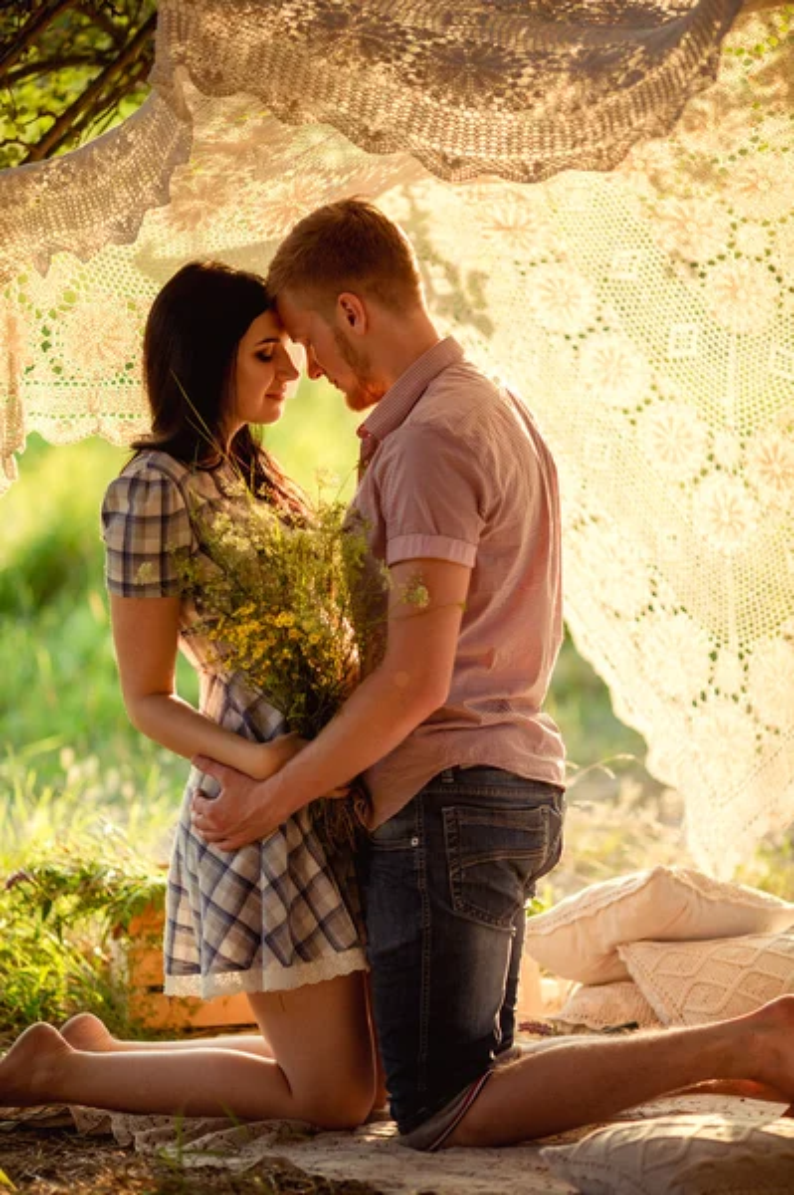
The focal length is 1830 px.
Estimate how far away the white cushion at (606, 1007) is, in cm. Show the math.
Opposite edges: (551, 1019), (654, 1014)
Real size ≈ 25.6 cm
Size in pixels = √((654 − 551)² + (1019 − 1014)²) = 103 px
Depth = focal length × real size / size in pixels = 1830 × 25.6 / 103 = 454.8 cm
